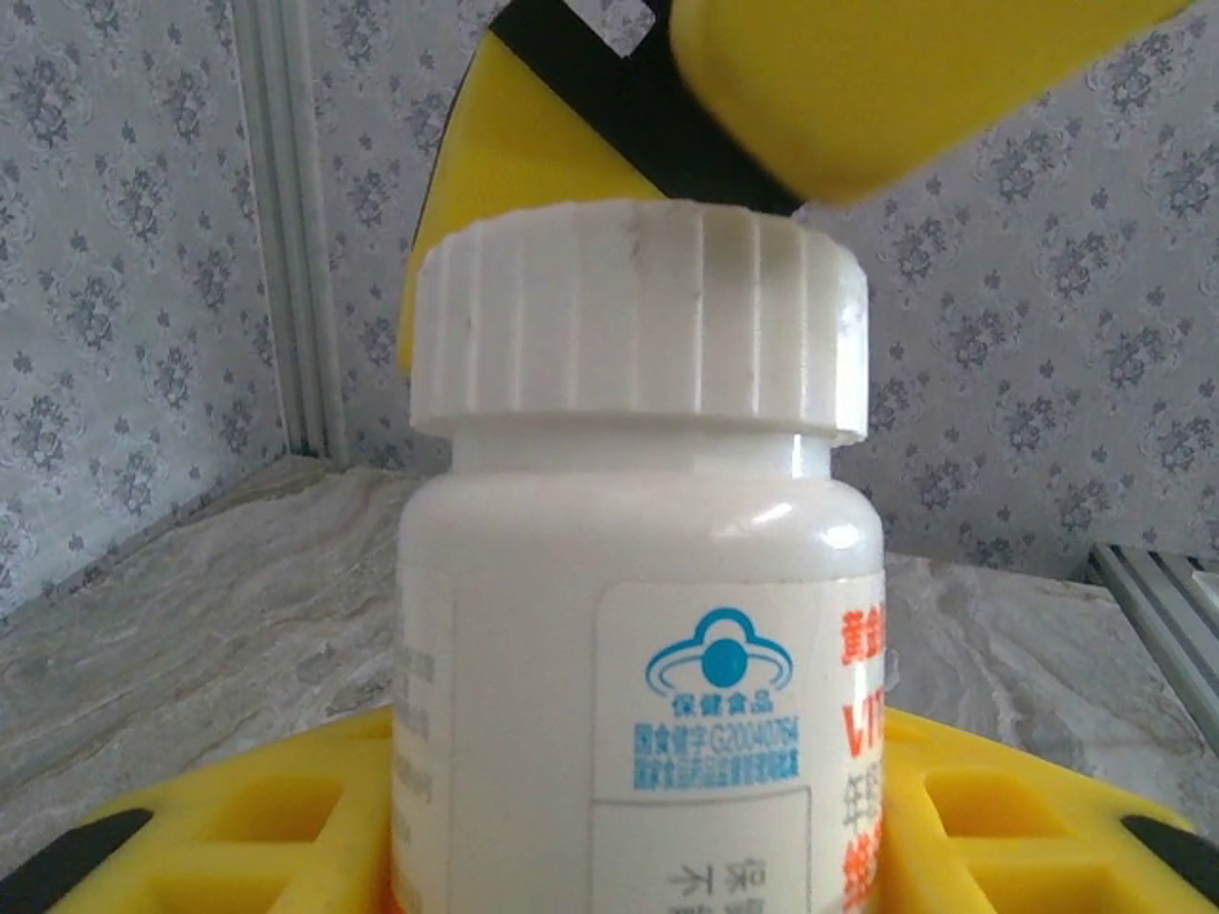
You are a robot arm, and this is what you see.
**In the image, is the ribbed white cap near (x=671, y=309) up or down from the white bottle near (x=640, y=572)? Return JSON.**
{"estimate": "up"}

**Is the ribbed white cap near (x=671, y=309) narrow enough for the jaws at an opening of 3.2 centimetres? Return JSON.**
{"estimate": true}

